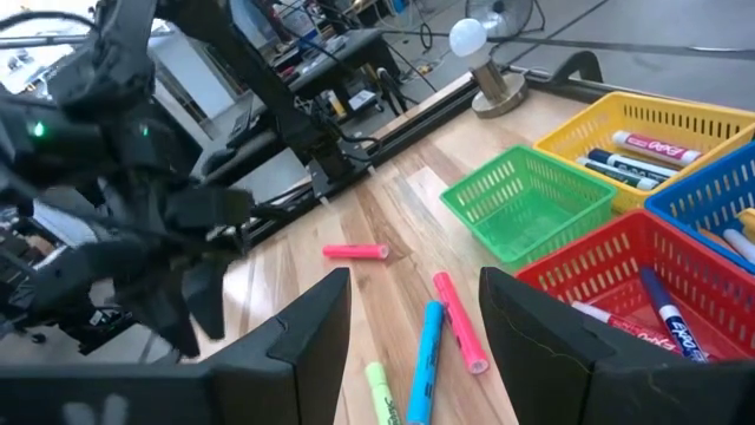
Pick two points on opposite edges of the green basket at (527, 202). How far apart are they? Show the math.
True size ≈ 13.2 cm
Edge pixels: (477, 235), (580, 171)
Apparent size = √((580 − 477)² + (235 − 171)²) = 121 px
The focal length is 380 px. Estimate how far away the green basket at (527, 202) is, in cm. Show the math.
Distance = focal length × true size / apparent size = 380 × 13.2 / 121 = 41.5 cm
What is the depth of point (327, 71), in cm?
113.3
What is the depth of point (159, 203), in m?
0.31
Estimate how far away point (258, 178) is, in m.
1.14
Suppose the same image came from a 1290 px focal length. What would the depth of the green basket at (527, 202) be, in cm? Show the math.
Distance = focal length × true size / apparent size = 1290 × 13.2 / 121 = 140.7 cm
